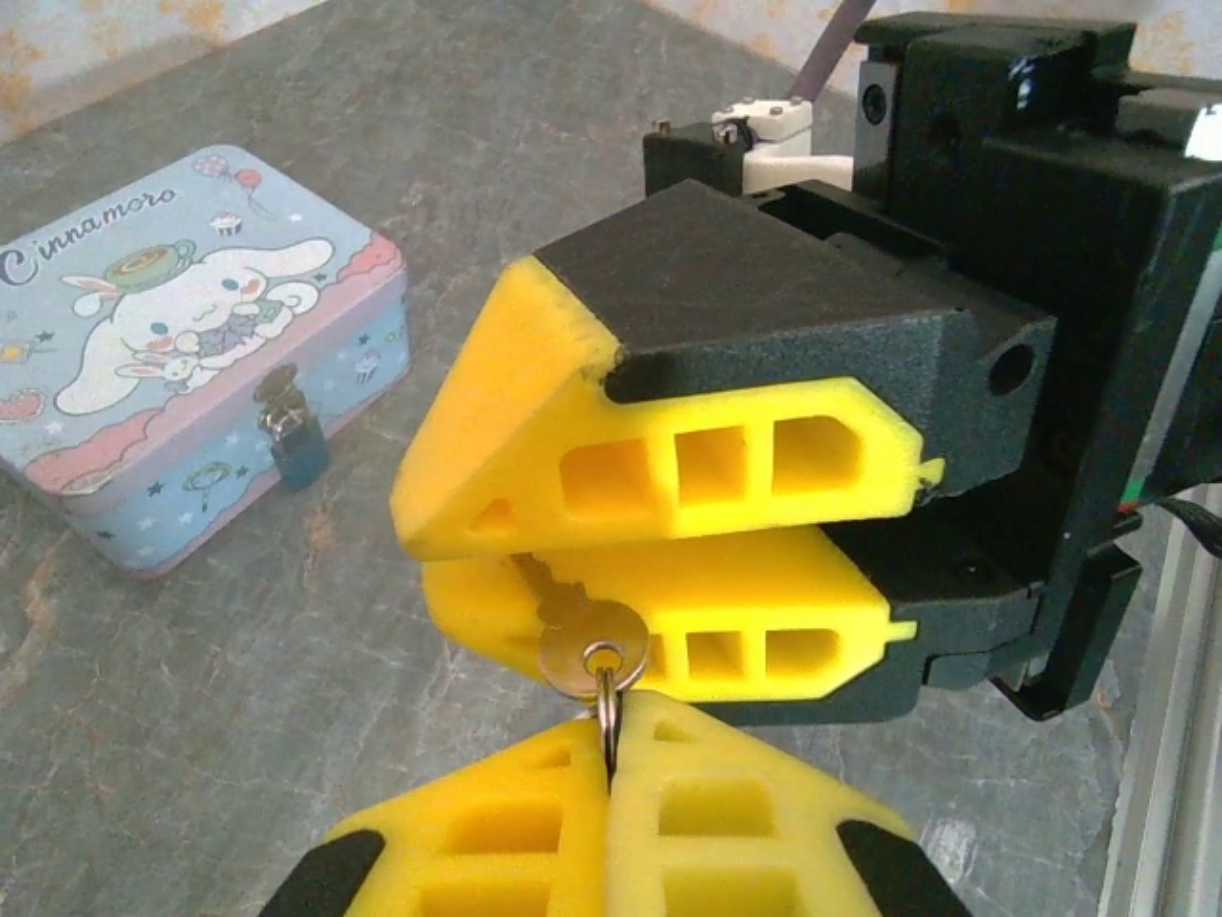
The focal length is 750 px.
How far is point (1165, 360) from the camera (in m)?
0.080
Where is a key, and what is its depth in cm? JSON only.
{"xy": [592, 635], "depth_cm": 9.7}
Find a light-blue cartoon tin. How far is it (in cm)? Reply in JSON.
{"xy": [201, 323], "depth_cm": 30.7}
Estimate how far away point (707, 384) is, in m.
0.077
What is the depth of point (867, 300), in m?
0.077
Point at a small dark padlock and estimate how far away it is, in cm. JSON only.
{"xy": [287, 419], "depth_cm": 32.7}
